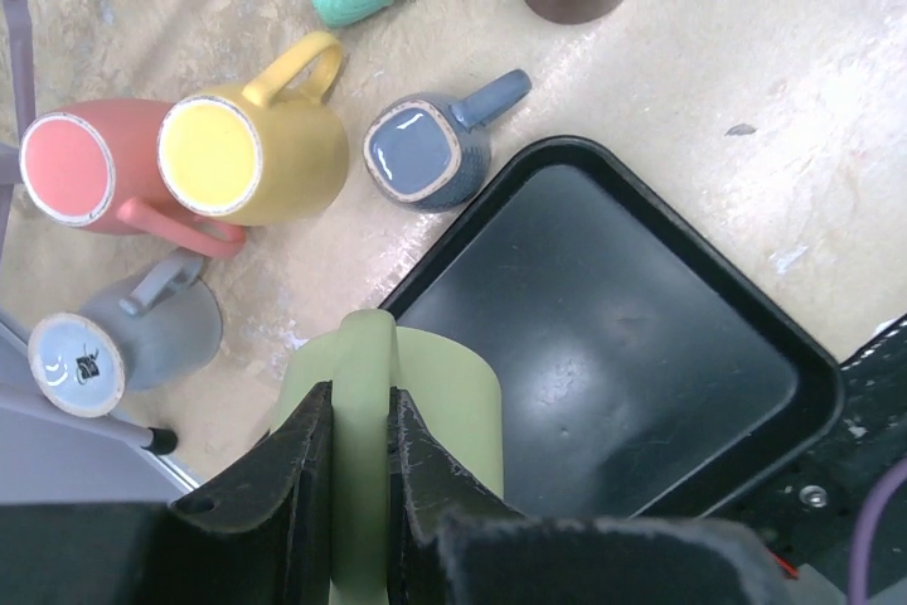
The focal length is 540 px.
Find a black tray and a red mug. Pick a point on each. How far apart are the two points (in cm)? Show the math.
Black tray: at (631, 327), depth ≈ 33.6 cm
Red mug: at (72, 172), depth ≈ 27.5 cm
Difference across the image ≈ 32.3 cm
Depth difference = 33.6 − 27.5 = 6.1 cm
Distance = √(difference across the image² + depth difference²) = √(32.3² + 6.1²) = 32.9 cm
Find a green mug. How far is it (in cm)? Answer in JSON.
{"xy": [442, 403], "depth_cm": 16.1}
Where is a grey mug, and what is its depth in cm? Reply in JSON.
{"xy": [88, 359], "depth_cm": 31.9}
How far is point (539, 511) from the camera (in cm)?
38.2
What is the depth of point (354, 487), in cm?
11.2
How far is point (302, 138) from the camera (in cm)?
28.6
